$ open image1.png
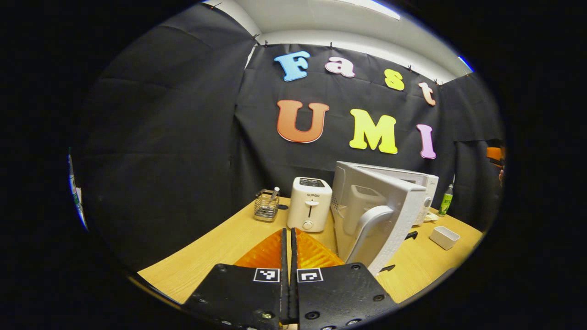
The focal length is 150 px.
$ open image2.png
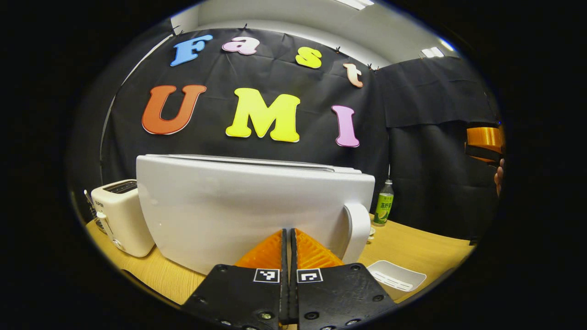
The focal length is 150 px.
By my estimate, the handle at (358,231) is 5 inches from the camera.
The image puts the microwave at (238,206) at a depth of 5 inches.
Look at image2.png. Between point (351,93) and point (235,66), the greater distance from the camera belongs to point (351,93).
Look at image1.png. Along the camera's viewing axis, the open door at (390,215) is 5 inches out.
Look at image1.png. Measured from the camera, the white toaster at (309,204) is 14 inches away.
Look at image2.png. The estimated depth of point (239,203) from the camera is 5 inches.
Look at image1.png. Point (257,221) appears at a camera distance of 16 inches.
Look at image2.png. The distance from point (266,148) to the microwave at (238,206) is 21 inches.
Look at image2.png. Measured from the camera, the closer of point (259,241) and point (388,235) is point (259,241).
